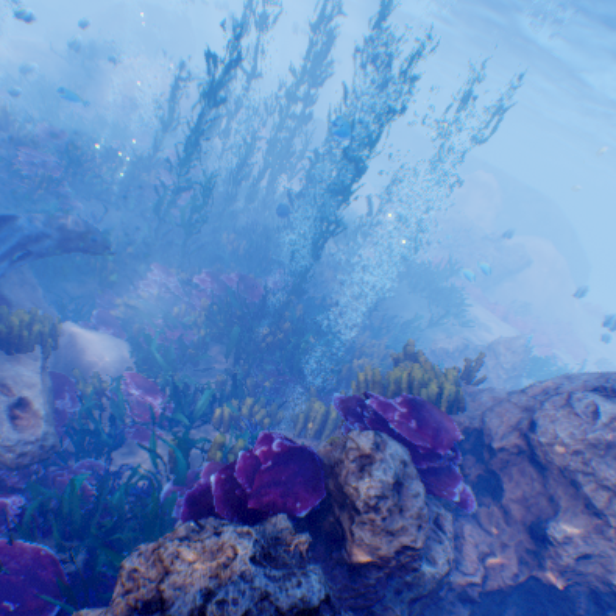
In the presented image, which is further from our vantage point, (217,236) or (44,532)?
(217,236)

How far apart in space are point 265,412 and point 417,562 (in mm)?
4905

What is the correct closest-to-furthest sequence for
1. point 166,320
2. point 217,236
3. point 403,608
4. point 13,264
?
point 403,608 → point 13,264 → point 166,320 → point 217,236

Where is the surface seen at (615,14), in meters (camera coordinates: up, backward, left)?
(11.15, -22.07, -11.74)

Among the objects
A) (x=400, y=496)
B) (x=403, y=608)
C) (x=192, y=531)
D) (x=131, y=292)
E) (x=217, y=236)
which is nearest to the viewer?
(x=192, y=531)

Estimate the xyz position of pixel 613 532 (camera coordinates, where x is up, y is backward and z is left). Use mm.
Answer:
(-2650, -5912, -3531)

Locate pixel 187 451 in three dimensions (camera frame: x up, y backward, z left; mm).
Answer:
(-2041, -6720, 1709)

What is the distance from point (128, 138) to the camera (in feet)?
72.7

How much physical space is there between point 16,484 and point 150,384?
293cm

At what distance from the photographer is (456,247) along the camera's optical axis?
30762mm

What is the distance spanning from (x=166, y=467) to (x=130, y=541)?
1896mm

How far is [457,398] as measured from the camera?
7716 millimetres

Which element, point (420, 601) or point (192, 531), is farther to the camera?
point (420, 601)

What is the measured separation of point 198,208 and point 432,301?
40.3 feet

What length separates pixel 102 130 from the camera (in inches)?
858

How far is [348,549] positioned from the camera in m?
3.94

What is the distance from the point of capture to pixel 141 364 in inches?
393

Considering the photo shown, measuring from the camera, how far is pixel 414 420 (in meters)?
5.24

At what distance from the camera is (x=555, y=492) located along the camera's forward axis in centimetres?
637

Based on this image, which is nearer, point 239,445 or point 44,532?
point 44,532

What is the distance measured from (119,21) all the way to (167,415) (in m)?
35.5

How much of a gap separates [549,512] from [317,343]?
21.4 feet

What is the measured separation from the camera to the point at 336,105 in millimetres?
47947
